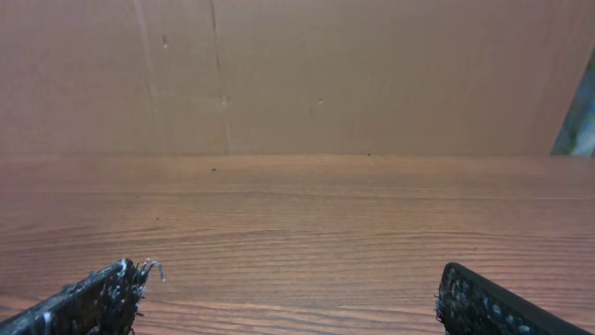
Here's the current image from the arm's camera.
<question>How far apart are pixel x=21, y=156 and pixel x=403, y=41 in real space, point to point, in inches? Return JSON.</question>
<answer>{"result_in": 33}</answer>
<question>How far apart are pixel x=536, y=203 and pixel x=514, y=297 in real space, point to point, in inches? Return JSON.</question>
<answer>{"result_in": 19}</answer>
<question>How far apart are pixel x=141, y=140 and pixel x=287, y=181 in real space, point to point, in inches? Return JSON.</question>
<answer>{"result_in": 14}</answer>
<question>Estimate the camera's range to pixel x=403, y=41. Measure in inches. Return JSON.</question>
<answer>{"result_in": 21}</answer>
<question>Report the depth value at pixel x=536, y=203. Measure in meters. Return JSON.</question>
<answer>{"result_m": 0.45}</answer>
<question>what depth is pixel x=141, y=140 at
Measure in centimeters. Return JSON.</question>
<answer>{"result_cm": 65}</answer>
